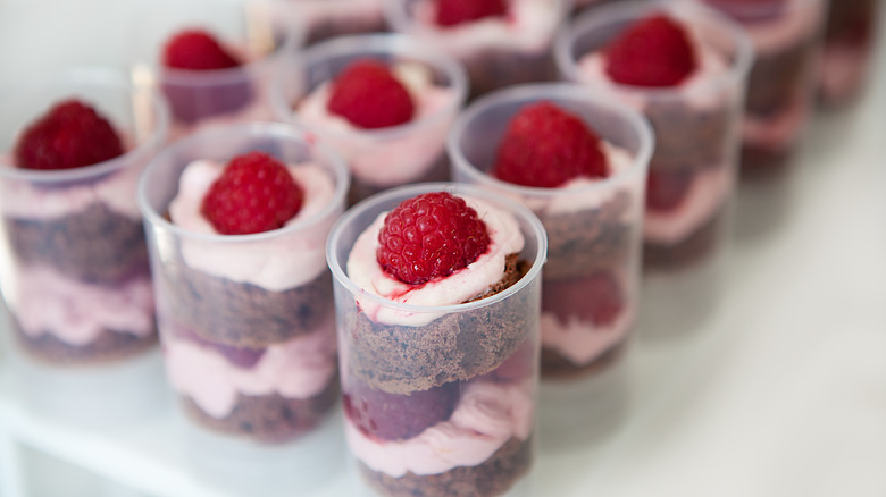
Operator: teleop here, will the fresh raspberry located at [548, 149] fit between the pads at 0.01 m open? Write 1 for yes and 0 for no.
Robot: 0
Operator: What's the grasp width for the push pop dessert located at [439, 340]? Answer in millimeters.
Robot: About 41 mm.
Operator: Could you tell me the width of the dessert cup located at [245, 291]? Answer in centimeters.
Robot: About 4.0 cm.
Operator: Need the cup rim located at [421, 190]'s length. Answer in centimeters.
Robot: About 4.8 cm.
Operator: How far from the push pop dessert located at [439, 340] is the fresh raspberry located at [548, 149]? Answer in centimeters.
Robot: About 6.7 cm.
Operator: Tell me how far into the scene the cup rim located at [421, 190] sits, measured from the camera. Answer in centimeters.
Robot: About 33.6 cm.
